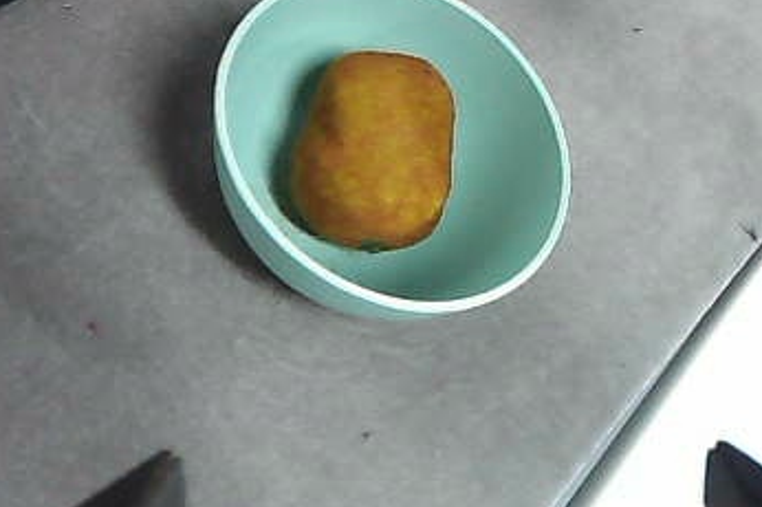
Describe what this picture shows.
A rounded orange-brown object sits inside a light teal bowl on a grey surface, with the dark tips of an open gripper visible at the bottom corners.
What about the bowl near x=258, y=69, within 100mm of the jaw tips? Reply YES or NO.
NO
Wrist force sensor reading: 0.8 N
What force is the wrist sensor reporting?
The wrist force sensor is reporting 0.8 N.
How far laterally do the gripper fingers have to travel to be aligned with the yellow-brown fruit near x=371, y=146?
26mm to the left
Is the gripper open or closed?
Open
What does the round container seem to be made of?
Smooth plastic, by the look of it
